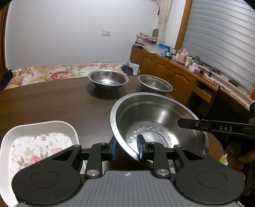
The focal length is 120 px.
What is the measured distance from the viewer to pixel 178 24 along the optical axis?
58.74 inches

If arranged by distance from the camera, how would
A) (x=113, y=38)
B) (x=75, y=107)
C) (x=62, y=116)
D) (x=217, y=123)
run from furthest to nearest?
(x=113, y=38) → (x=75, y=107) → (x=62, y=116) → (x=217, y=123)

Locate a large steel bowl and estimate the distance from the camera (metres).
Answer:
(159, 121), 0.243 metres

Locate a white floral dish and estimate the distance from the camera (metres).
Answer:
(38, 140), 0.160 metres

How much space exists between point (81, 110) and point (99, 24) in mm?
2010

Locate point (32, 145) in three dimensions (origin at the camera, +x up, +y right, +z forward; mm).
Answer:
(-57, -163, 147)

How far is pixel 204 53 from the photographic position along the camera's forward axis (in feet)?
4.35

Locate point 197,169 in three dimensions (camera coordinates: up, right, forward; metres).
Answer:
(-0.035, 0.042, 0.057)

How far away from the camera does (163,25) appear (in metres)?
1.67

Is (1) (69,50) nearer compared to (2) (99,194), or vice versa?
(2) (99,194)

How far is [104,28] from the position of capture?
167.1cm

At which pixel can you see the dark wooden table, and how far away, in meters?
(47, 102), 0.265 meters

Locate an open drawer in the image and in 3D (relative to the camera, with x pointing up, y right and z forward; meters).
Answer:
[205, 93], at (0.188, 0.810, 1.058)

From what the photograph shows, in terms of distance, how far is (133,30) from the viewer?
6.235 ft

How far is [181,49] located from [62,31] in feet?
6.25

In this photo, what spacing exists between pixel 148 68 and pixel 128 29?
90.3 centimetres

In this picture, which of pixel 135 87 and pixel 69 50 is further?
pixel 69 50

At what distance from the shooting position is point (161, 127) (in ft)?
0.78

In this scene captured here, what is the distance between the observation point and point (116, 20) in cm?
164.3

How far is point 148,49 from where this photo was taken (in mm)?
1759

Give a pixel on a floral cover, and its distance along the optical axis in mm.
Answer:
[56, 73], 1013 mm

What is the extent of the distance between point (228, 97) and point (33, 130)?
2.742 ft
